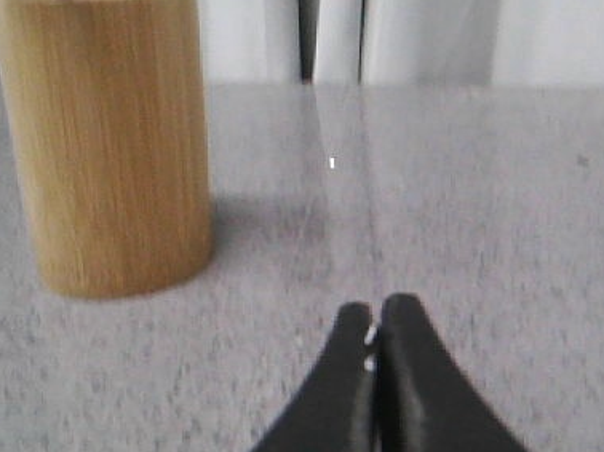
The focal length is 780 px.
whats the distance to the bamboo holder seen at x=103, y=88 from the gripper fingers
A. 9 inches B. 13 inches
A. 9 inches

